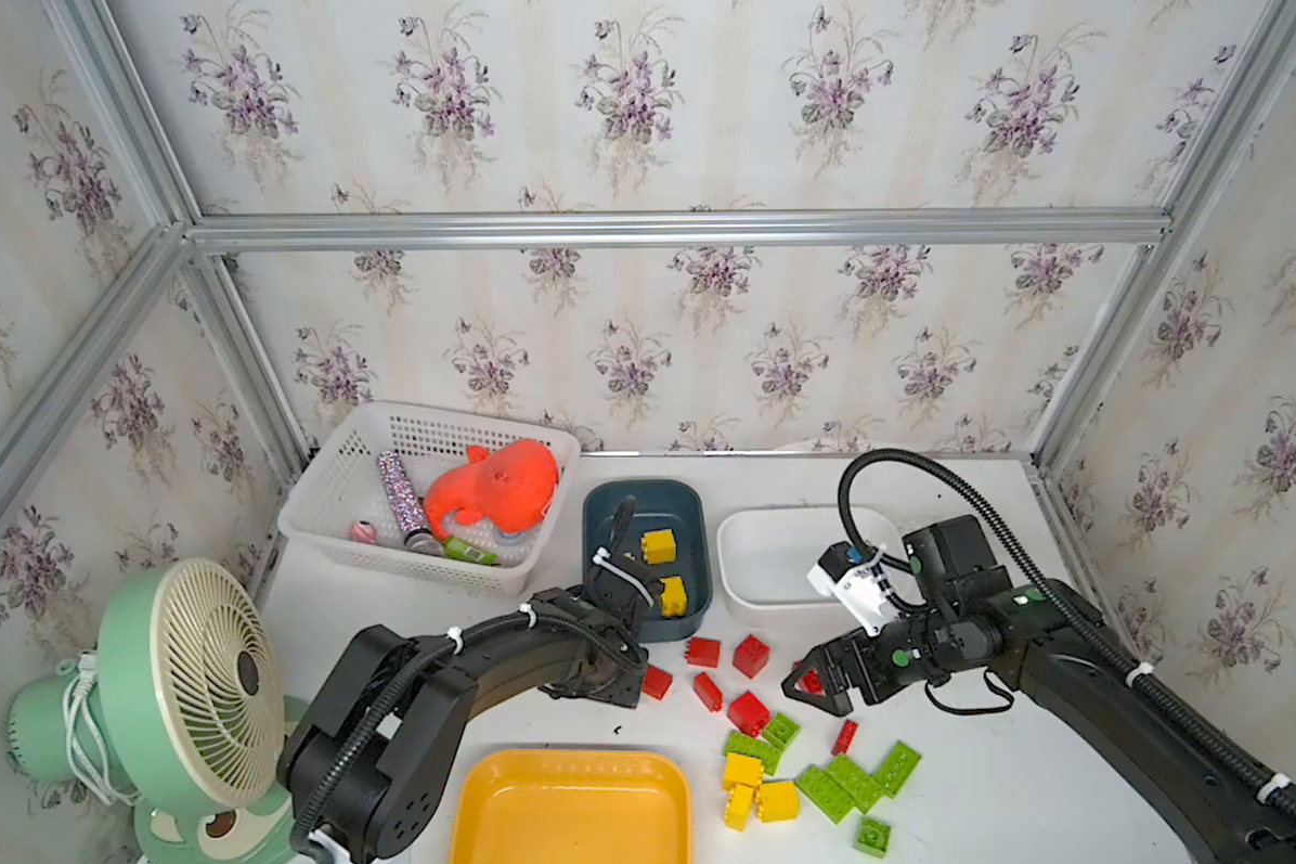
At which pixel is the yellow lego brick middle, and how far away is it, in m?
(659, 544), 1.096 m
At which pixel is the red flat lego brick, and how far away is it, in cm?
(703, 687), 96.2 cm
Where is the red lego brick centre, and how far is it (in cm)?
(748, 713), 93.8 cm
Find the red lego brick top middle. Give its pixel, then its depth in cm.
(750, 656), 97.7 cm
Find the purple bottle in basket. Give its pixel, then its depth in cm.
(413, 518), 109.1 cm
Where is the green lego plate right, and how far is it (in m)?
(896, 764), 0.914 m
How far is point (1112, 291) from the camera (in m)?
1.077
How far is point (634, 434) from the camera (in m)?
1.259
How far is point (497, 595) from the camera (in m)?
1.052
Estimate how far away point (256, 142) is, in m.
0.953
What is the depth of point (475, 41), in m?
0.878
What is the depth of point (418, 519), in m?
1.088
